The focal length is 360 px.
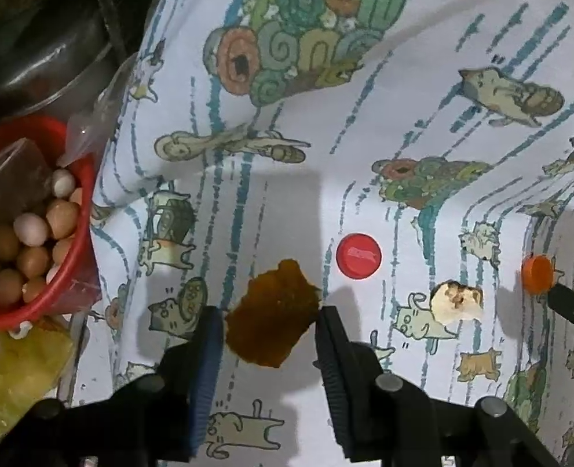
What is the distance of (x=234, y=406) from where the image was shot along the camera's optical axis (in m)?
0.197

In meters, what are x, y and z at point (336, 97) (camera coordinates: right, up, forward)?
(0.023, 0.060, 0.149)

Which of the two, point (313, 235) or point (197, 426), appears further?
point (313, 235)

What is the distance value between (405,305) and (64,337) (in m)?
0.446

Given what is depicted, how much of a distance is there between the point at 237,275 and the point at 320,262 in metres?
0.055

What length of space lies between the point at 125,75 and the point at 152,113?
0.198 meters

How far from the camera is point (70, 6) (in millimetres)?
260

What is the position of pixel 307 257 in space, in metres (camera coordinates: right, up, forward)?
(0.014, -0.016, 0.231)

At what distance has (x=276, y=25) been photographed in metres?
0.101

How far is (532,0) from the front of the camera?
0.074 m

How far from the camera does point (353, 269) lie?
9.16 inches

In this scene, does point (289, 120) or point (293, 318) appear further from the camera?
point (289, 120)

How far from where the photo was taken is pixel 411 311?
23.0cm

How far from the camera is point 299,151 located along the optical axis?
20.4 cm

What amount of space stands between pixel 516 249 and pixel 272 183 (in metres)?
0.210

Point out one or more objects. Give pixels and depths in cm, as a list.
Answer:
- brown crumpled scrap [272, 312]: 12.6 cm
- red cap [358, 254]: 23.6 cm
- orange cap [537, 273]: 23.9 cm
- red bowl [40, 303]: 27.1 cm
- yellow plastic bag [0, 383]: 27.5 cm

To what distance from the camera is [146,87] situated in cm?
13.8

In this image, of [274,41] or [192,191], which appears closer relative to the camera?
[274,41]
